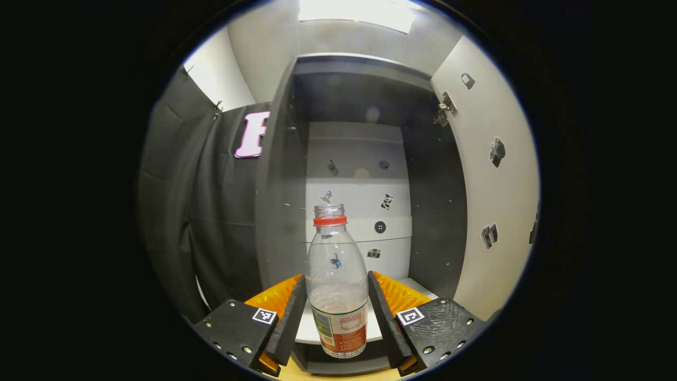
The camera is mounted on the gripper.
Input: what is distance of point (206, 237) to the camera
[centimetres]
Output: 62.5 cm
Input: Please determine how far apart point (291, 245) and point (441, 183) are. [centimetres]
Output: 36.3 cm
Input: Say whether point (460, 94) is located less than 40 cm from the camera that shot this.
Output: Yes
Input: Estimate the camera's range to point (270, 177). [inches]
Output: 8.3 in
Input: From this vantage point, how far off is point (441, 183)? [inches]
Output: 13.3 in
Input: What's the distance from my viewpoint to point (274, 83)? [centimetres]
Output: 191.6 cm
